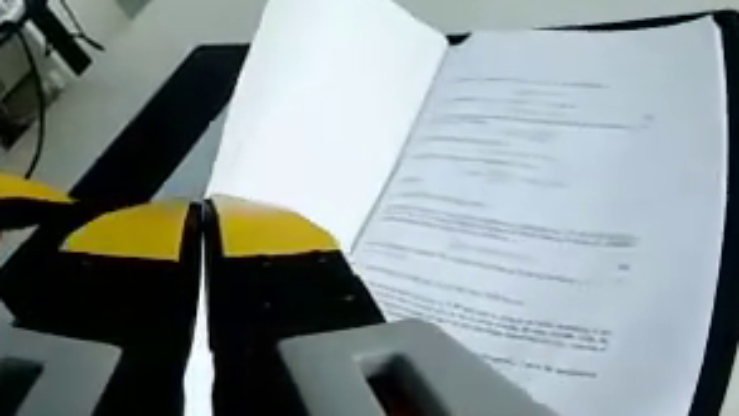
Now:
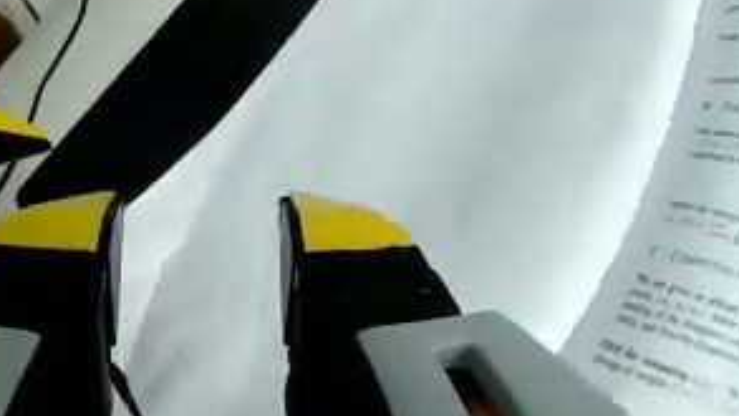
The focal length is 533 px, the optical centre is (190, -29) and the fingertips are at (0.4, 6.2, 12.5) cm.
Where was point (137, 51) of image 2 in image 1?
[75, 184]
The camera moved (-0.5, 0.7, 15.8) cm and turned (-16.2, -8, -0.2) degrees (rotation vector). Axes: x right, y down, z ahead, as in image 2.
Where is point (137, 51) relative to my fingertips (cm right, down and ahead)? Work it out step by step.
In image 1: (75, 184)
Lens distortion: too large to triangulate
Estimated depth: about 34.7 cm
Right of the camera = (x - centre x) * depth / focal length = (137 - 190) * 34.7 / 533 = -3.5 cm
Down from the camera = (y - centre y) * depth / focal length = (51 - (-29)) * 34.7 / 533 = 5.2 cm
Offset = (right, down, depth) - fingertips = (-3.5, 5.2, 34.7) - (0.4, 6.2, 12.5) = (-3.9, -1.0, 22.2) cm
Between the fingers? no
